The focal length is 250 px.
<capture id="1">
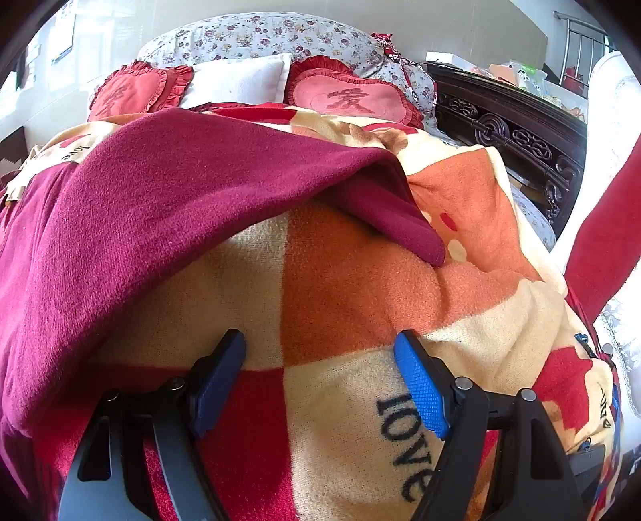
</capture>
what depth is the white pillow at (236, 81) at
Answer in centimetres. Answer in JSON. {"estimate_cm": 47.9}
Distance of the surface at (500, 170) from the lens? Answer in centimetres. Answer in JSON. {"estimate_cm": 23.9}
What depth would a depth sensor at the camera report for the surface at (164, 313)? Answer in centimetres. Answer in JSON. {"estimate_cm": 8.9}
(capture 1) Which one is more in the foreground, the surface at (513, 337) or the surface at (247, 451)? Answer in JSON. {"estimate": "surface at (247, 451)"}
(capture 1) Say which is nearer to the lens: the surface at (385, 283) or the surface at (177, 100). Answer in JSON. {"estimate": "surface at (385, 283)"}
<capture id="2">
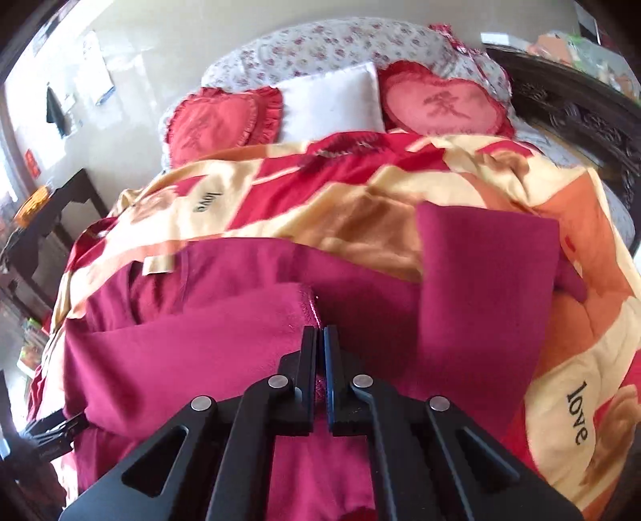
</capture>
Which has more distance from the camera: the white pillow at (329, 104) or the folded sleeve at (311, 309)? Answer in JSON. {"estimate": "white pillow"}
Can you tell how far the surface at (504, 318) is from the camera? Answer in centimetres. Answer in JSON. {"estimate_cm": 10.7}
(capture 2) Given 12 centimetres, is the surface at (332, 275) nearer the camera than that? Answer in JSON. {"estimate": false}
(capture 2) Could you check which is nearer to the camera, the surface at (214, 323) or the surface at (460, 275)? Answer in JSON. {"estimate": "surface at (460, 275)"}
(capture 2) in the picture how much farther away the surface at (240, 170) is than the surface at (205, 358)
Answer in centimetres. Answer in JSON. {"estimate_cm": 21.1}
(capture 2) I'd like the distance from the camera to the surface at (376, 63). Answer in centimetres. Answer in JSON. {"estimate_cm": 53.8}
